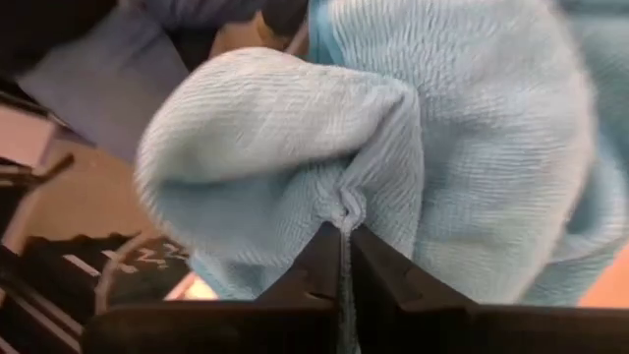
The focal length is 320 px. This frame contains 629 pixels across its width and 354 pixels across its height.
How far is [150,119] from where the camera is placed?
581 millimetres

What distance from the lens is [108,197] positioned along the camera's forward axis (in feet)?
4.357

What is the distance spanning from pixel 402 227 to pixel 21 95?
0.801 meters

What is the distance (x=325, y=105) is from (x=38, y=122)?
0.717 meters

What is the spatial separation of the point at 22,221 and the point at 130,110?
1.340 metres

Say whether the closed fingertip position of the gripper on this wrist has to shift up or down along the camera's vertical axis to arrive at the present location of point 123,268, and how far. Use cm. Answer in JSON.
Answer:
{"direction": "down", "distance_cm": 7.8}

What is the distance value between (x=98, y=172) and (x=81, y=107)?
3.091ft

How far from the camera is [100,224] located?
1.320m

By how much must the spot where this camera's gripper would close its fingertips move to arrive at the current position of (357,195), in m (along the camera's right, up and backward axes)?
(0.002, 0.013, 0.007)

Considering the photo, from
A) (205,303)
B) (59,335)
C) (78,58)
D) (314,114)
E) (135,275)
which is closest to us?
(205,303)

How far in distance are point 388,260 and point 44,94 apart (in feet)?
2.416

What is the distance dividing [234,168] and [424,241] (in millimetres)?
76

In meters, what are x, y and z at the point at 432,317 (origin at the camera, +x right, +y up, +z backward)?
(0.017, -0.020, -0.046)

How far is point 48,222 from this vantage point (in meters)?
1.398

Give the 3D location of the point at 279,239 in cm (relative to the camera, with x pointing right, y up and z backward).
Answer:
(-1.3, -2.1, -11.3)

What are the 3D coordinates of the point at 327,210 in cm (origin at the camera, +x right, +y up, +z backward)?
(0.3, -1.0, -10.3)

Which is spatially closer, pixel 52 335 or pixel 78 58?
pixel 52 335

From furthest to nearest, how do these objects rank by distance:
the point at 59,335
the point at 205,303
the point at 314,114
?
the point at 59,335
the point at 314,114
the point at 205,303

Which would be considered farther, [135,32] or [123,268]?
[135,32]

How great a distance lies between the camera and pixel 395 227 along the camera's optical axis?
0.358 ft

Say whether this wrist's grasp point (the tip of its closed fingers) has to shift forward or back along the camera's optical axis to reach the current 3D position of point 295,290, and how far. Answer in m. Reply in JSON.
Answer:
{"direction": "back", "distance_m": 0.048}

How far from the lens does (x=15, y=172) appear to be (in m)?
1.374

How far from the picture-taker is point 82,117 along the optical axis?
58.2cm

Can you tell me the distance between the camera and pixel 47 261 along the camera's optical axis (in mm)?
307

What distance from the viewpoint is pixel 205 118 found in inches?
3.88

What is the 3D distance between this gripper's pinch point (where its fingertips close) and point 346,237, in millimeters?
14

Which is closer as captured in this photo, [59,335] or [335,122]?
[335,122]
